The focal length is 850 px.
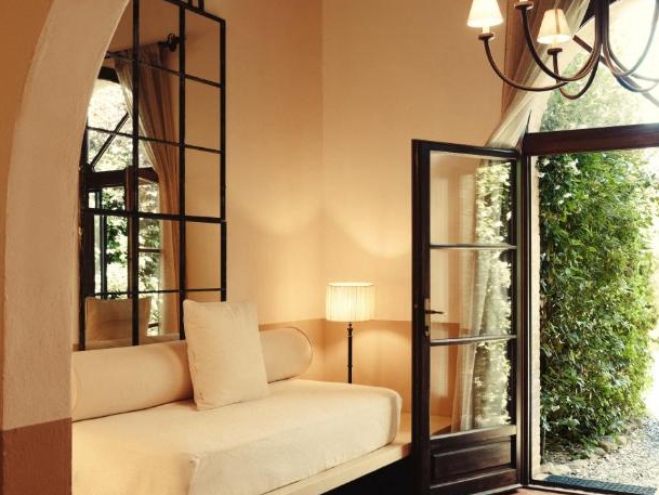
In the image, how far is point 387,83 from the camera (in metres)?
5.87

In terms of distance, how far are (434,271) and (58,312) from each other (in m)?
2.97

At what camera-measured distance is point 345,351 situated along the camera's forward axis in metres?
6.02

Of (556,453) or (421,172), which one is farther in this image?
(556,453)

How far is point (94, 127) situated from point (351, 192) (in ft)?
7.26

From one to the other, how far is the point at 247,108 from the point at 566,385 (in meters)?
3.47

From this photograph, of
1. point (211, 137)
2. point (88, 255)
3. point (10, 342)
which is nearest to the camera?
point (10, 342)

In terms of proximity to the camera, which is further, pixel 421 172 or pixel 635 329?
pixel 635 329

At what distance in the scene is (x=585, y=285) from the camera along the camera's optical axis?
7066 mm

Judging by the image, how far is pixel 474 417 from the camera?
17.0 feet

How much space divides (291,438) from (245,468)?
398mm

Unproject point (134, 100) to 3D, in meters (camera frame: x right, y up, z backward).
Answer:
(-1.05, 0.80, -4.50)

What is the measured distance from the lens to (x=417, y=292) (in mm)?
4886

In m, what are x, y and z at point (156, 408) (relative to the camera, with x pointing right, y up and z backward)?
(-0.83, -0.77, -3.99)

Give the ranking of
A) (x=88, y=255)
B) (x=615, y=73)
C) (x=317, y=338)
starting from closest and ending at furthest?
(x=615, y=73)
(x=88, y=255)
(x=317, y=338)

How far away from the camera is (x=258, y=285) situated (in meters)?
5.48

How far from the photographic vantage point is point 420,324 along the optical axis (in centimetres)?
489

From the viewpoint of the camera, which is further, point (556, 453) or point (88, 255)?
point (556, 453)

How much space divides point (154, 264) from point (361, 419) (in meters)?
1.39

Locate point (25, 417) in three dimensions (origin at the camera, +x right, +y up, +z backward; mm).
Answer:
(-843, -473, -2286)

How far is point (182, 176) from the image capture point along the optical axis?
486cm

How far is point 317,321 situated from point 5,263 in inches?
157

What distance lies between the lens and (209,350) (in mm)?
4207
